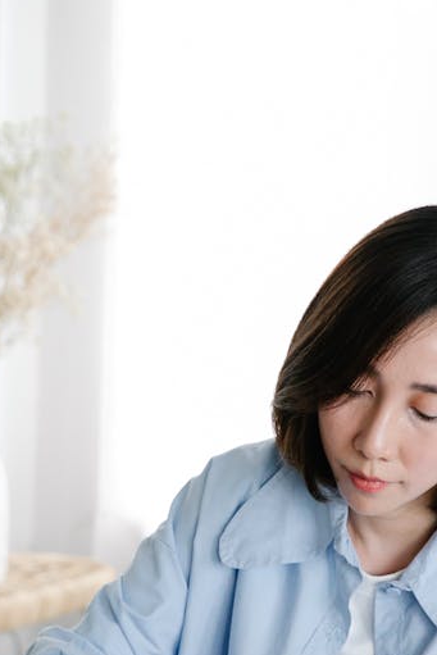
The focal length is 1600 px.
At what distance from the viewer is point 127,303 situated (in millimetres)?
3425

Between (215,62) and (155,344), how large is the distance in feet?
1.95

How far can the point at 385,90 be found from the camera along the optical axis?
292 centimetres

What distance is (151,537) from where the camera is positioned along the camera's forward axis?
5.95 ft

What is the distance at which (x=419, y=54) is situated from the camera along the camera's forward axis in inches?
113

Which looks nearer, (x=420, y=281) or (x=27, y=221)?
(x=420, y=281)

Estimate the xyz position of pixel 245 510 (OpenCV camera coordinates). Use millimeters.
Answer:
(30, 204, 1778)

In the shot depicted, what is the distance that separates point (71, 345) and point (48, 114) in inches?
20.4

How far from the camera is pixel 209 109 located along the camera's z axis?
3240mm

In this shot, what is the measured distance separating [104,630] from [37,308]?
1.69 m

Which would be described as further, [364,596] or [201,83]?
[201,83]

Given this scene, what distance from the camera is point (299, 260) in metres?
3.05

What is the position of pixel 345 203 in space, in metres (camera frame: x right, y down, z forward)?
(0.23, -0.23, 2.97)

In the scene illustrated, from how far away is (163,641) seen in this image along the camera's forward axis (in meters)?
1.76

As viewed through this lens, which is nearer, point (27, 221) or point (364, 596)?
point (364, 596)

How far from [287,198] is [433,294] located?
1.49m

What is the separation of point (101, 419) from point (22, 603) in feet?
1.79

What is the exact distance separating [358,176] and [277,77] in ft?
0.95

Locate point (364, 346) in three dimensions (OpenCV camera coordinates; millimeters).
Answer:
(146, 19, 1596)

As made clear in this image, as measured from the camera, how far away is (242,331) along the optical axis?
10.4 ft

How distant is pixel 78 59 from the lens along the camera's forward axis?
139 inches
